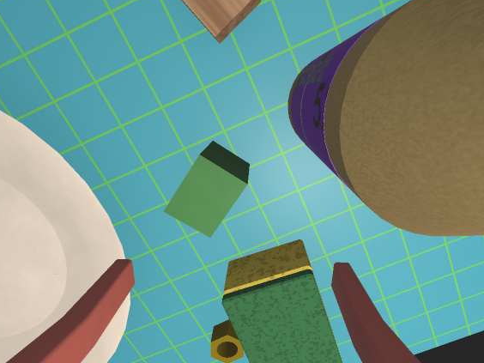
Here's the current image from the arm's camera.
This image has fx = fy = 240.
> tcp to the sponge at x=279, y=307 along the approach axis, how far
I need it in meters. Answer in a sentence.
Counting only the direction the gripper points, the sponge at x=279, y=307 is ahead of the jaw tips by 0.022 metres.
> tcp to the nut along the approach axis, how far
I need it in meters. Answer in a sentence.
Counting only the direction the gripper points, the nut is ahead of the jaw tips by 0.051 metres.
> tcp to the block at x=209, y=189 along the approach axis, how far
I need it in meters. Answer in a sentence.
Counting only the direction the gripper points, the block at x=209, y=189 is ahead of the jaw tips by 0.022 metres.
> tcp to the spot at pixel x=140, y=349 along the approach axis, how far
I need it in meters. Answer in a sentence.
Counting only the direction the gripper points, the spot at pixel x=140, y=349 is ahead of the jaw tips by 0.057 metres.
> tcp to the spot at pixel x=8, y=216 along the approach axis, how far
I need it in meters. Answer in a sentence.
Counting only the direction the gripper points, the spot at pixel x=8, y=216 is ahead of the jaw tips by 0.055 metres.
